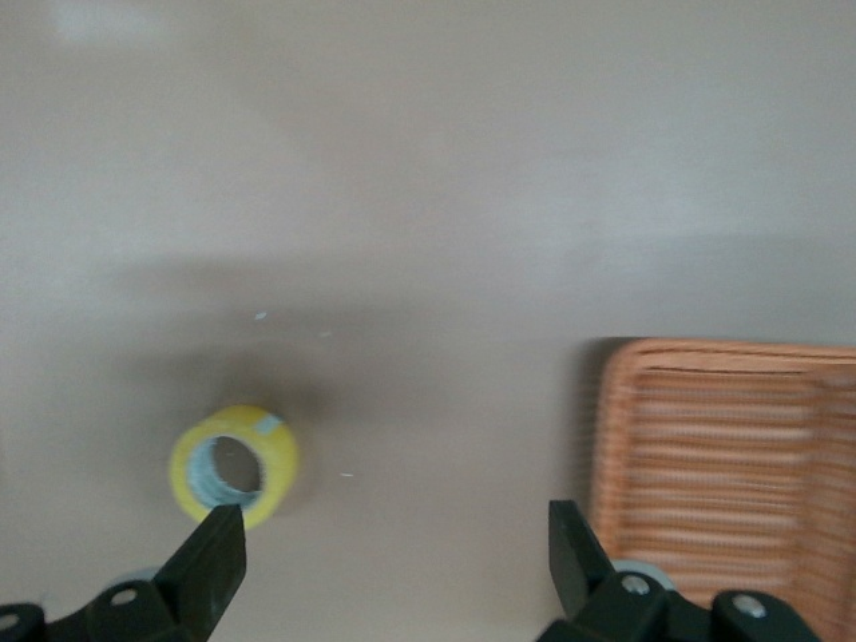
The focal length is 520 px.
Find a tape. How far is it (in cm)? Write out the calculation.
Pixel: (201, 488)
Opposite edges: (171, 455), (294, 474)
Size in the image = sqrt((294 - 171)**2 + (474 - 455)**2) = 124 px
Physical size ~ 11.3 cm
Distance = focal length * physical size / size in the image = 520 * 11.3 / 124 = 47.4 cm
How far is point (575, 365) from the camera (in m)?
0.485
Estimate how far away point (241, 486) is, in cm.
50.7
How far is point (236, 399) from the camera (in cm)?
51.6
